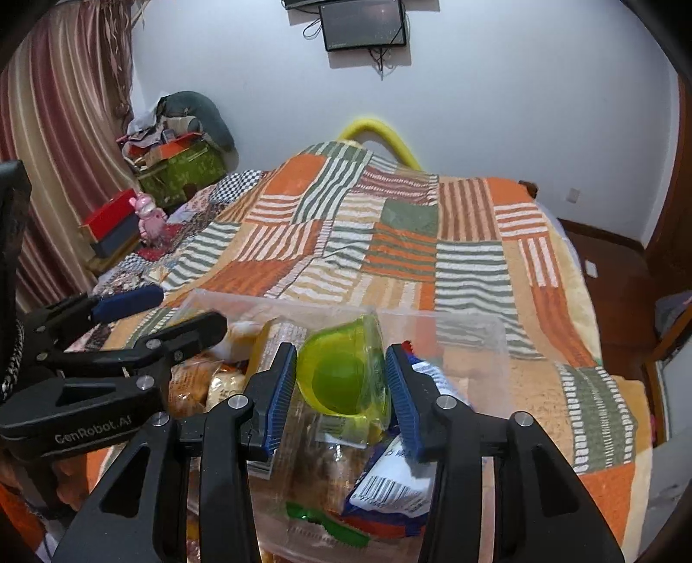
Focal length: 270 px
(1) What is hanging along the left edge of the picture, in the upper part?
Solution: It is a striped curtain.
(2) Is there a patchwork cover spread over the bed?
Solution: Yes, there is.
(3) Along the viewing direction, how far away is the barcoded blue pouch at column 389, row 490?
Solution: Roughly 7.9 cm
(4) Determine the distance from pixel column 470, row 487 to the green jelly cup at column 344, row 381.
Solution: Roughly 6.8 cm
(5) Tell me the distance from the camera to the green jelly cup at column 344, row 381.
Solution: Roughly 10.4 cm
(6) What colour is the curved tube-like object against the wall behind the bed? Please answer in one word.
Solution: Yellow
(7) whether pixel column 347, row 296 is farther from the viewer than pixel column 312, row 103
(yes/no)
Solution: No
